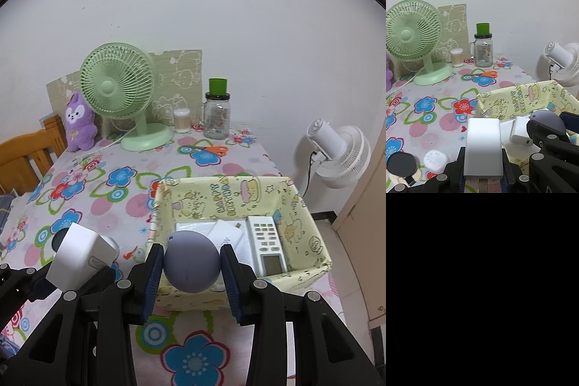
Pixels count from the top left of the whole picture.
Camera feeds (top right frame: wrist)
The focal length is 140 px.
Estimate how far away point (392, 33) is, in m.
0.298
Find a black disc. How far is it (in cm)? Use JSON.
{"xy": [401, 163], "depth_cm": 23.2}
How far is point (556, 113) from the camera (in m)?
0.295
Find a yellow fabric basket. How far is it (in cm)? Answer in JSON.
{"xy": [524, 97], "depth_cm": 28.8}
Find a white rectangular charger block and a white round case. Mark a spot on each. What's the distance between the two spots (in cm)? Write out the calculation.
White rectangular charger block: pixel (482, 149), depth ≈ 9.2 cm
White round case: pixel (435, 158), depth ≈ 24.9 cm
Difference across the image ≈ 10.7 cm
Depth difference = 24.9 − 9.2 = 15.7 cm
Straight-line distance = √(difference across the image² + depth difference²) = √(10.7² + 15.7²) = 19.0 cm
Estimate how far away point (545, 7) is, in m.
0.548
